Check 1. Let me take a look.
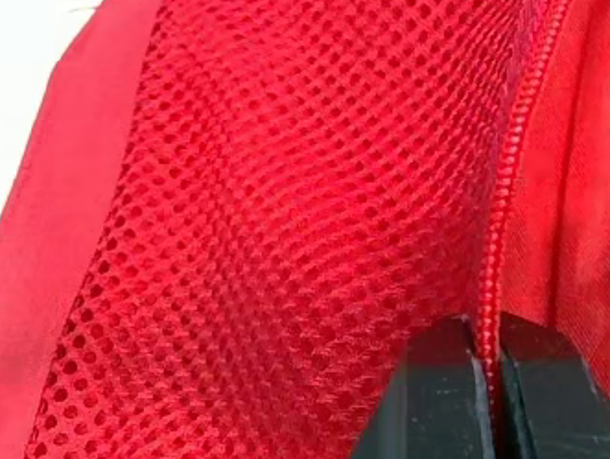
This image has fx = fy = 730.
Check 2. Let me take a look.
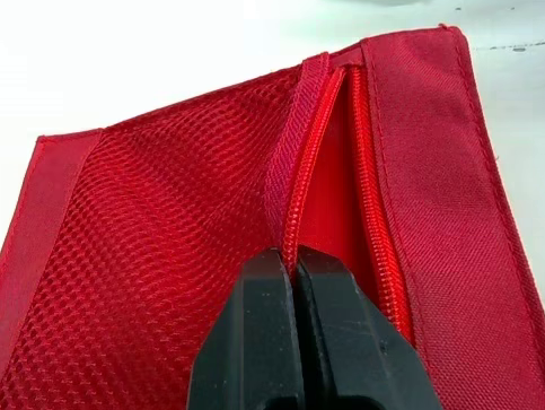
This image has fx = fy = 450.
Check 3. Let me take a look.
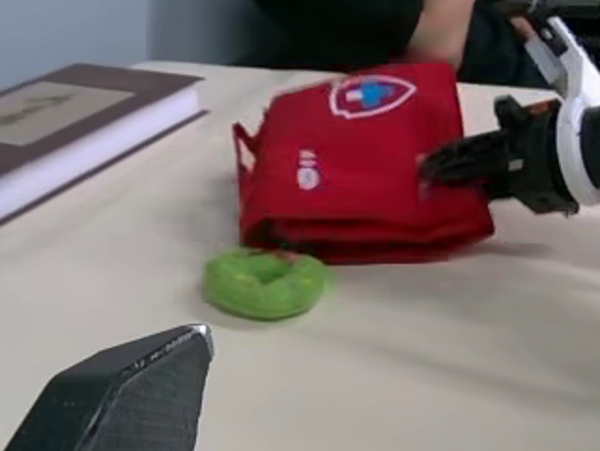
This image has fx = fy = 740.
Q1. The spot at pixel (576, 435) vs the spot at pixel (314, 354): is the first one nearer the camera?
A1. Yes

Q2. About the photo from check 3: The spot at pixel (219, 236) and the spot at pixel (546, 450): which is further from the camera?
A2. The spot at pixel (219, 236)

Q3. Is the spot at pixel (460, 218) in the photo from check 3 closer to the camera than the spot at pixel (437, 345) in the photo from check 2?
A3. No

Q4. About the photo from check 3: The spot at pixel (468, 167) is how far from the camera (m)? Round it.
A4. Roughly 0.44m

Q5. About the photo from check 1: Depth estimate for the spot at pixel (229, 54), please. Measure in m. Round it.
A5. Roughly 0.15m

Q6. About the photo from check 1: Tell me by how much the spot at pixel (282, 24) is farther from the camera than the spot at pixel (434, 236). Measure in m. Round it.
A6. Roughly 0.04m

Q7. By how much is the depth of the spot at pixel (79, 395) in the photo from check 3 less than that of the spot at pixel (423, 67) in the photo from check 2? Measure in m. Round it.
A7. 0.06m

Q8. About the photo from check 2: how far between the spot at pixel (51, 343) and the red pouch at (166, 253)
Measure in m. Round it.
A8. Roughly 0.04m

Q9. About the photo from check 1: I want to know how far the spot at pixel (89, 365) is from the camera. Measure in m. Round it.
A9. Roughly 0.12m

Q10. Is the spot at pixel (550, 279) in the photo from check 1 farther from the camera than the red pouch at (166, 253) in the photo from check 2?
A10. No

